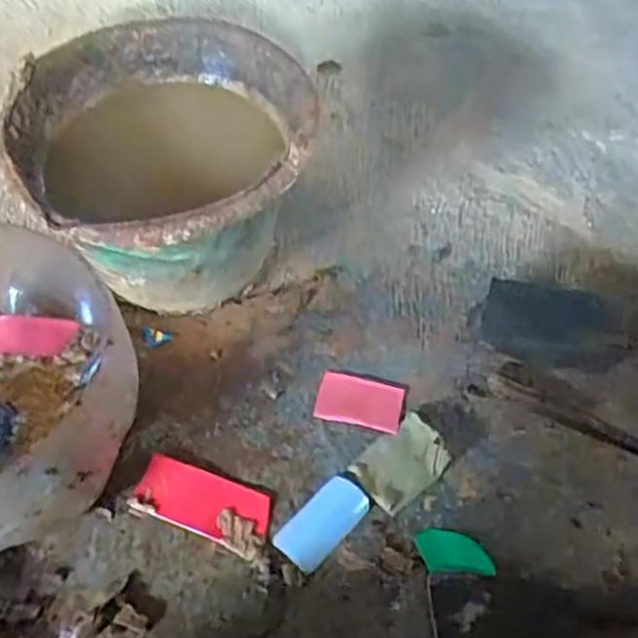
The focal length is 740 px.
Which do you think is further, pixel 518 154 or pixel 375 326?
pixel 518 154

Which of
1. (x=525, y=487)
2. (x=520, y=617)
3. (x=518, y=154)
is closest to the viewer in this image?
(x=520, y=617)

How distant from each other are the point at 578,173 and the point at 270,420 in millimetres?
449

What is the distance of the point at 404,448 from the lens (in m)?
0.607

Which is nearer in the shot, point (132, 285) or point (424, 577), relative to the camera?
point (424, 577)

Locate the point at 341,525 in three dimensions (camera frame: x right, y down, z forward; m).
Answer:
(0.017, 0.158, 0.564)

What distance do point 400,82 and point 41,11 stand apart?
1.583ft

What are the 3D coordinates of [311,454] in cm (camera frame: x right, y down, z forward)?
(-0.6, 11.2, 60.7)

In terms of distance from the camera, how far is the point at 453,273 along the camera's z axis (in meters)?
0.723

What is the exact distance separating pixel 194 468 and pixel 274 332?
14.9 cm

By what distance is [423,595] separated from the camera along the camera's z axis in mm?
538

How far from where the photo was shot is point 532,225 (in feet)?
2.470

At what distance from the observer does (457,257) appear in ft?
2.397

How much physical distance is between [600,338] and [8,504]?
0.487 metres

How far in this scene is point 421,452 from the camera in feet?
1.986

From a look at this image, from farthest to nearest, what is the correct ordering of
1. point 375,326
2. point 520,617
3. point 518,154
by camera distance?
point 518,154
point 375,326
point 520,617

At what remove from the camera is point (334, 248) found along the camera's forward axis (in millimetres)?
743

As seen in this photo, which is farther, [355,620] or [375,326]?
[375,326]

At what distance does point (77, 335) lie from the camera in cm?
64.3

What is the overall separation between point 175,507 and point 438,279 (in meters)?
0.326

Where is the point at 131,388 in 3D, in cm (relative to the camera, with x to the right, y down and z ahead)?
(-13.7, 5.1, 54.2)

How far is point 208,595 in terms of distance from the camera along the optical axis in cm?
53.8

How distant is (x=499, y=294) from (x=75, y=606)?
0.418 metres
